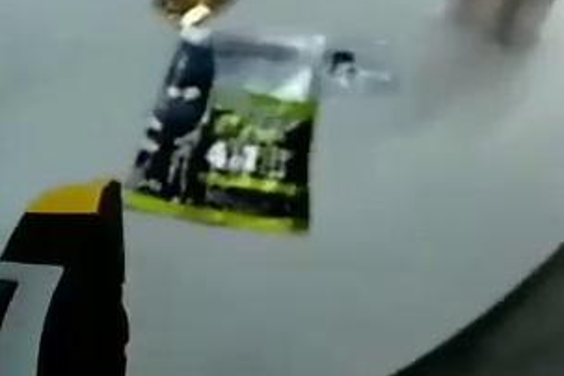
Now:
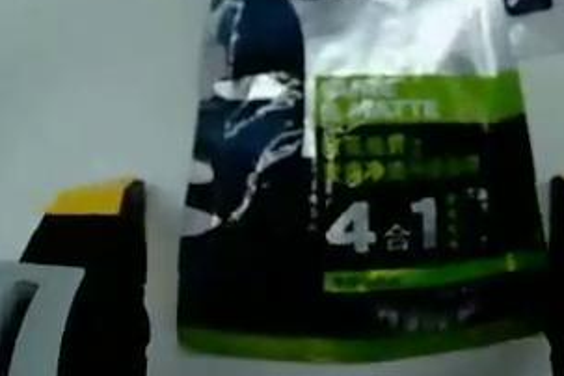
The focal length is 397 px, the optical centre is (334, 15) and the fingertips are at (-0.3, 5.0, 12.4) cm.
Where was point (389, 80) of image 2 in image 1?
[251, 96]
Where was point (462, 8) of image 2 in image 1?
[298, 68]
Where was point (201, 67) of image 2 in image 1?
[163, 82]
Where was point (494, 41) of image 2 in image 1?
[311, 85]
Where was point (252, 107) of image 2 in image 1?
[185, 99]
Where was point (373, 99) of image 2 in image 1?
[240, 103]
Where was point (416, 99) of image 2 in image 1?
[262, 107]
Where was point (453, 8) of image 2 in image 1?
[293, 67]
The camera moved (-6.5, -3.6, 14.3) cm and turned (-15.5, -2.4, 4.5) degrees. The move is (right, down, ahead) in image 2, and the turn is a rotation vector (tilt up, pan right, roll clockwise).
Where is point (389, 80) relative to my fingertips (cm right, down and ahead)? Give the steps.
In image 1: (251, 96)
Lens distortion: small
With the camera's turn undone = (251, 96) rotated by (15.5, 2.4, -4.5) degrees = (272, -7)
Shift in x = 272 - 389 = -117 px
Pixels from centre = 272 - 334 = -62 px
Depth = (focal length · move right - pixels from centre · move ahead) / shift = (397 · (-6.5) - (-62) · 14.3) / (-117) = (-2580.5 - (-886.6)) / (-117) = -1693.9 / (-117) = 14.5 cm
Right of the camera = (x - centre x) · depth / focal length = (389 - 334) · 14.5 / 397 = 2.0 cm
Down from the camera = (y - centre y) · depth / focal length = (80 - 15) · 14.5 / 397 = 2.4 cm
From the fingertips = (right, down, depth) - fingertips = (2.0, 2.4, 14.5) - (-0.3, 5.0, 12.4) = (2.3, -2.6, 2.1) cm
Between the fingers? no
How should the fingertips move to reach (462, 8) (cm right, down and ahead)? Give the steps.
In image 1: (298, 68)
Lens distortion: small
With the camera's turn undone = (298, 68) rotated by (15.5, 2.4, -4.5) degrees = (315, -38)
Shift in x = 315 - 462 = -147 px
Pixels from centre = 315 - 334 = -19 px
Depth = (focal length · move right - pixels from centre · move ahead) / shift = (397 · (-6.5) - (-19) · 14.3) / (-147) = (-2580.5 - (-271.7)) / (-147) = -2308.8 / (-147) = 15.7 cm
Right of the camera = (x - centre x) · depth / focal length = (462 - 334) · 15.7 / 397 = 5.1 cm
Down from the camera = (y - centre y) · depth / focal length = (8 - 15) · 15.7 / 397 = -0.3 cm
From the fingertips = (right, down, depth) - fingertips = (5.1, -0.3, 15.7) - (-0.3, 5.0, 12.4) = (5.4, -5.3, 3.3) cm
Between the fingers? no
